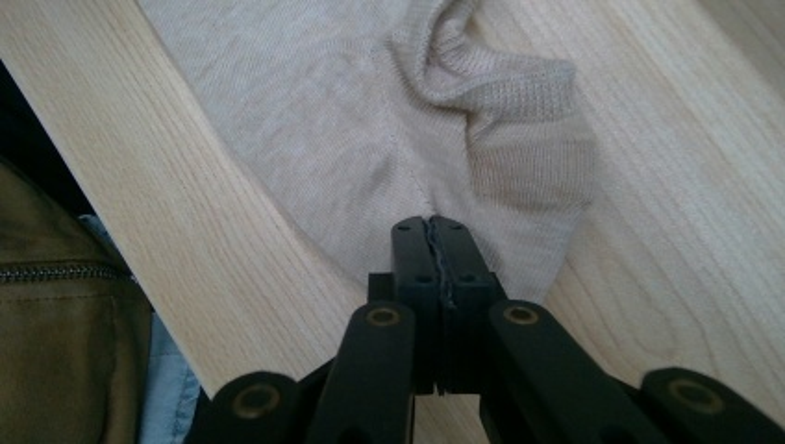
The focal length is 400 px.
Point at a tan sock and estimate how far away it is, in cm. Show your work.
Pixel: (391, 124)
Endpoints: (230, 149), (591, 149)
Size in the image = 591 - 230 = 361 px
Real size ≈ 10.3 cm
Depth = focal length * real size / size in the image = 400 * 10.3 / 361 = 11.4 cm
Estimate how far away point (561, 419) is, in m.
0.04
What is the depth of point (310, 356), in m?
0.12
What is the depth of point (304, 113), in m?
0.12
